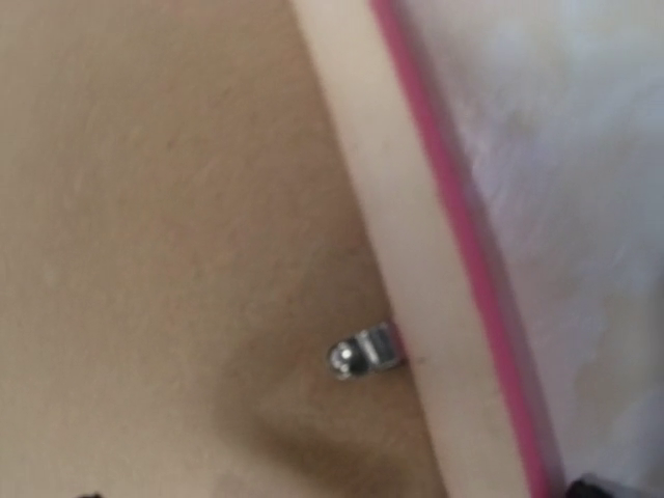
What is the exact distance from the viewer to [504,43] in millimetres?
104

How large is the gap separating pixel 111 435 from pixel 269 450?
0.059 meters

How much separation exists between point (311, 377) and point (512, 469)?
0.174 feet

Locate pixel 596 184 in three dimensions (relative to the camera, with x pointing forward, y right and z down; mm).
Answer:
(96, 52, -13)

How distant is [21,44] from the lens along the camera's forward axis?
170 millimetres

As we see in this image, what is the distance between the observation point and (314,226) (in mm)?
131

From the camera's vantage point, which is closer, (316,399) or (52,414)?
(316,399)

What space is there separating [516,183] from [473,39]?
0.033m

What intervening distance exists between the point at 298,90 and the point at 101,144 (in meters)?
0.070

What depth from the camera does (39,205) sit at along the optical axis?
16.9cm

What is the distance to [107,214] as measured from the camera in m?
0.157

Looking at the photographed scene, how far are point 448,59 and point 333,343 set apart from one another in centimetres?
7.2

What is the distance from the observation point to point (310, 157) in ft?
0.431

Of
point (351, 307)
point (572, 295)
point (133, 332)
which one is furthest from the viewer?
point (133, 332)

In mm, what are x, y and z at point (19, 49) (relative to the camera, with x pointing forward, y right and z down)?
(170, -112, -73)

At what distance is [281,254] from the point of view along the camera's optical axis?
135mm

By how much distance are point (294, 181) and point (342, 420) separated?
0.202 ft

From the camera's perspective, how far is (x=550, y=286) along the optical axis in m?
0.104

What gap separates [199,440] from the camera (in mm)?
145

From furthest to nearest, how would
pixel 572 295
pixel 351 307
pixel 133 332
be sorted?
pixel 133 332, pixel 351 307, pixel 572 295

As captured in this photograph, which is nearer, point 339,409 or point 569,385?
point 569,385

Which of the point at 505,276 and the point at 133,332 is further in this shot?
the point at 133,332

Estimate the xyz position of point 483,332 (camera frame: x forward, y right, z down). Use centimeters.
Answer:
(11.1, 3.4, 1.8)
